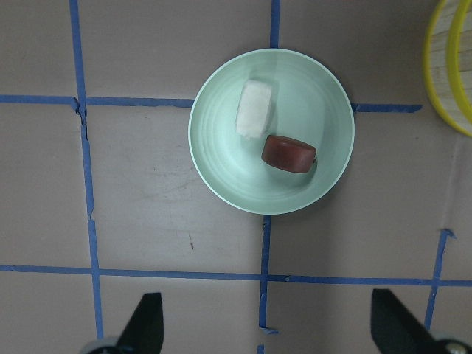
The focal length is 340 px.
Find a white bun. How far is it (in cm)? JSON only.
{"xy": [257, 108], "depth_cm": 39.1}
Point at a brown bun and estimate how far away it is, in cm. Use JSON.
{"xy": [288, 153], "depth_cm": 40.3}
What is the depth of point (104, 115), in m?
0.436
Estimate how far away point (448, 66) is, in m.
0.340
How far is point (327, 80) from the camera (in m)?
0.401
